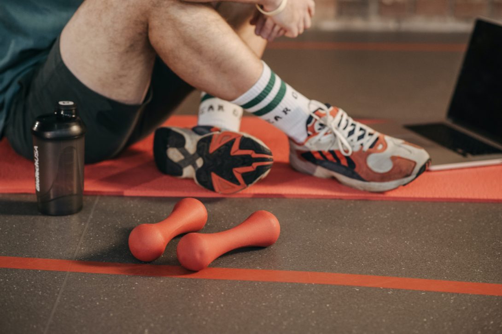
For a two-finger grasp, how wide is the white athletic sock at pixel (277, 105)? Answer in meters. 0.09 m.
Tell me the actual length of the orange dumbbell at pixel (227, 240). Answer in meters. 0.19 m.
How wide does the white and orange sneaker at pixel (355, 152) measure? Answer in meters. 0.13 m.
